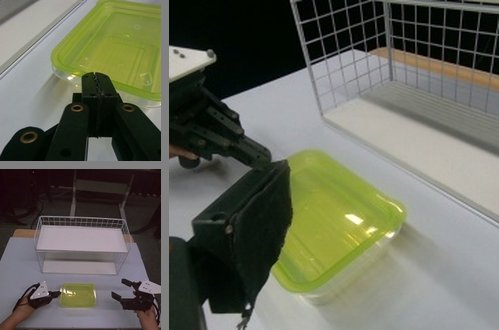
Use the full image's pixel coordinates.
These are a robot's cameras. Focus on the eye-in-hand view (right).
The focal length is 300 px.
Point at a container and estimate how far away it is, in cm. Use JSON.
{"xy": [334, 220], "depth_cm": 30.6}
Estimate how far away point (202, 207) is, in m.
0.353
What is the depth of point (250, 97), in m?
0.577
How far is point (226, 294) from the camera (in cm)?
6.7
